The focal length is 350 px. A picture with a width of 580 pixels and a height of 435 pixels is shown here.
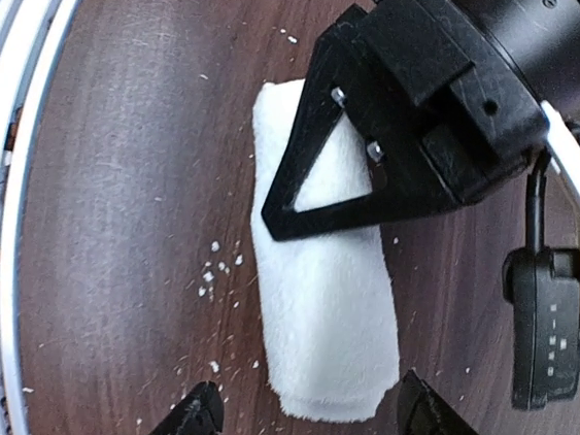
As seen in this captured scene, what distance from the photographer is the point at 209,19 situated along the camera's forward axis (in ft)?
0.534

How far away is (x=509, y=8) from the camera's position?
6.6cm

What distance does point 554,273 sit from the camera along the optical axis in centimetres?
7.7

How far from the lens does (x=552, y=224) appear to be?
21.2 centimetres

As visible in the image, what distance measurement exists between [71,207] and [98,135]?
0.038 metres

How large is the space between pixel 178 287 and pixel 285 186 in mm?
78

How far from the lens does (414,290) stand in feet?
0.611

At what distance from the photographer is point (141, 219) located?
6.20 inches

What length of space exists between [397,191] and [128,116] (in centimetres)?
13.4

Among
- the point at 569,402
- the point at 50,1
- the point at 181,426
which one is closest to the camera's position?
the point at 181,426

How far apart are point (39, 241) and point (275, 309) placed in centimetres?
12.5

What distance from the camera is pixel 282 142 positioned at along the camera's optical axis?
0.129m

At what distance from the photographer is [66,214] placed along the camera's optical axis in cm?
14.9

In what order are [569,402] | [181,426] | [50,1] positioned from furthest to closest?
[569,402]
[50,1]
[181,426]

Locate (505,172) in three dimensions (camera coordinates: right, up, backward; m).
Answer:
(0.050, 0.010, -0.070)

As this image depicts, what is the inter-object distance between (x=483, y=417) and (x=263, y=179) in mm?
232

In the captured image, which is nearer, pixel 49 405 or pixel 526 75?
pixel 526 75

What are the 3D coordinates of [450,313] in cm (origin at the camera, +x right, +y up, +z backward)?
(9.7, -5.9, -19.2)

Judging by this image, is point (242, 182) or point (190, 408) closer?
point (190, 408)

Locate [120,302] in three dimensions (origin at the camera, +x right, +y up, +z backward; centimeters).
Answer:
(-8.4, -4.2, -15.5)

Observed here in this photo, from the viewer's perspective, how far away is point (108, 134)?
0.504 feet

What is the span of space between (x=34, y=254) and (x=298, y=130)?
0.145 meters

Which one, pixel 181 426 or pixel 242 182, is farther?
pixel 242 182
